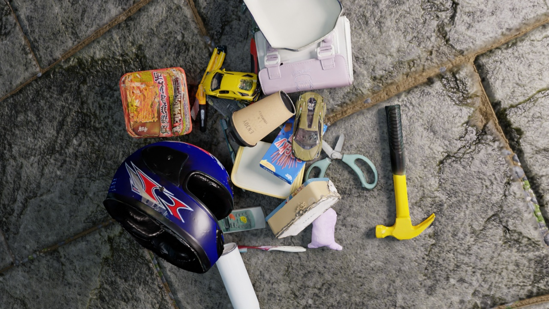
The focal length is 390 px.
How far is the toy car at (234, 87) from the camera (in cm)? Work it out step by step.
Endpoints: (200, 83), (260, 93)
Physical size ≈ 13.9 cm
Size in pixels = √((260 - 200)² + (93 - 83)²) = 61 px
Distance = focal length × physical size / size in pixels = 390 × 13.9 / 61 = 88.9 cm
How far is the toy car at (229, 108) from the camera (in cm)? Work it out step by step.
Endpoints: (206, 98), (246, 105)
Physical size ≈ 9.9 cm
Size in pixels = √((246 - 206)² + (105 - 98)²) = 41 px
Distance = focal length × physical size / size in pixels = 390 × 9.9 / 41 = 94.2 cm
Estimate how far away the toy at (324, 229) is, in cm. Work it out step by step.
Endpoints: (331, 207), (331, 249)
Physical size ≈ 9.7 cm
Size in pixels = 249 - 207 = 42 px
Distance = focal length × physical size / size in pixels = 390 × 9.7 / 42 = 90.1 cm
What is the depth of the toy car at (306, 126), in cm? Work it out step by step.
Endpoints: (313, 92), (304, 161)
Physical size ≈ 15.3 cm
Size in pixels = √((313 - 304)² + (161 - 92)²) = 70 px
Distance = focal length × physical size / size in pixels = 390 × 15.3 / 70 = 85.2 cm
